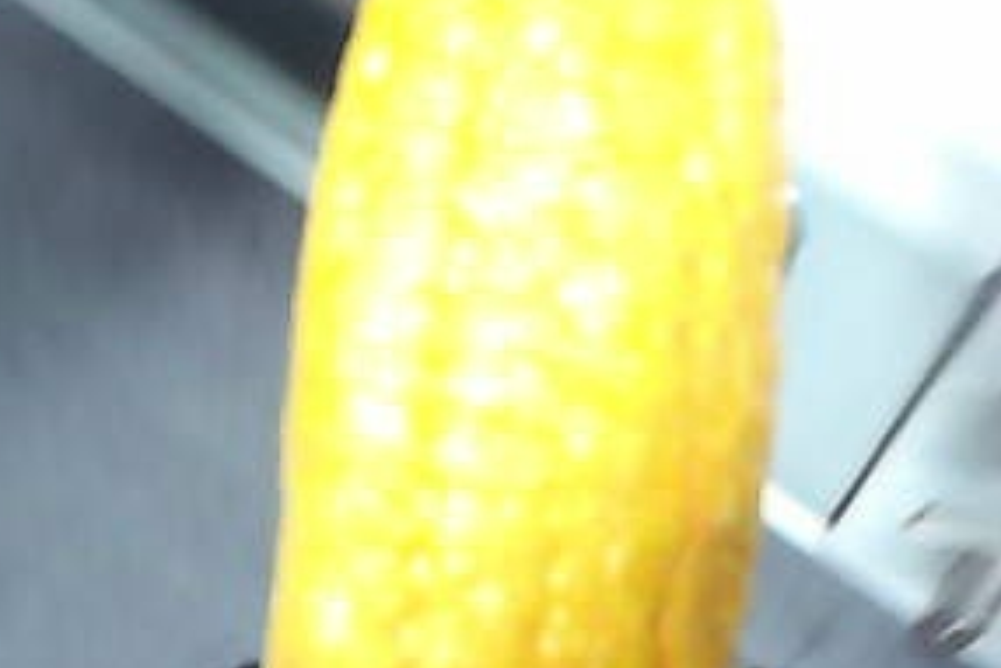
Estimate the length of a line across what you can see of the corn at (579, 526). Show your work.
True size ≈ 3.0 cm
Opposite edges: (281, 498), (755, 543)
Size in the image = √((755 - 281)² + (543 - 498)²) = 476 px
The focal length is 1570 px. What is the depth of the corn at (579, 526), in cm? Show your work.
Distance = focal length · true size / size in the image = 1570 · 3.0 / 476 = 9.9 cm
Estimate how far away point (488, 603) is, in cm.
9.1
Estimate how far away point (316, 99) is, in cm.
38.8
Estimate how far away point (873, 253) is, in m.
0.273
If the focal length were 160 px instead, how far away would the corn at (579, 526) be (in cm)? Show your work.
Distance = focal length · true size / size in the image = 160 · 3.0 / 476 = 1.0 cm
